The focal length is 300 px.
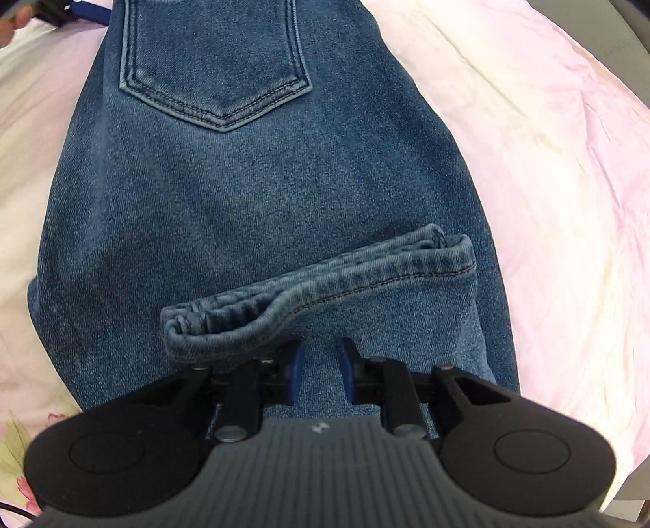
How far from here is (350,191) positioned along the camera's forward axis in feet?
0.510

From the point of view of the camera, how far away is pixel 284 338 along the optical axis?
125mm

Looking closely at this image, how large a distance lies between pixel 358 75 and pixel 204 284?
0.153m

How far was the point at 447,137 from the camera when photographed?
166mm

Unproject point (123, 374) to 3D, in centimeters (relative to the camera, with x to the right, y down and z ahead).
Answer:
(-9.1, 4.6, 11.2)

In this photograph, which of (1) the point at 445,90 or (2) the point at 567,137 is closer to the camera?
(1) the point at 445,90

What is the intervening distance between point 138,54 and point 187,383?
0.189 m

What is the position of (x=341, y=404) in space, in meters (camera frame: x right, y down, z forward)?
(0.009, 0.060, 0.130)

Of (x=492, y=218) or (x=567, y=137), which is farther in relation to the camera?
(x=567, y=137)

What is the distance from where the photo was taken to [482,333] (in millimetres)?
167

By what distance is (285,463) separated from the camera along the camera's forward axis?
0.048 m

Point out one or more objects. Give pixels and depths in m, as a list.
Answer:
- hem cuff [325, 284]: 0.130 m
- back pocket [219, 68]: 0.141 m
- pink bedsheet [548, 162]: 0.217 m

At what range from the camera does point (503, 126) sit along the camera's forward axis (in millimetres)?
203

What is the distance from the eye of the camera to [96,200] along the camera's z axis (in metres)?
0.113

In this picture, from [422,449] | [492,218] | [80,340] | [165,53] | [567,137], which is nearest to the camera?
[422,449]

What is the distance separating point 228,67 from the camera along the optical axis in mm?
142

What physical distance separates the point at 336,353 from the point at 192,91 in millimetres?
158

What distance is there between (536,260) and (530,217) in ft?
0.111
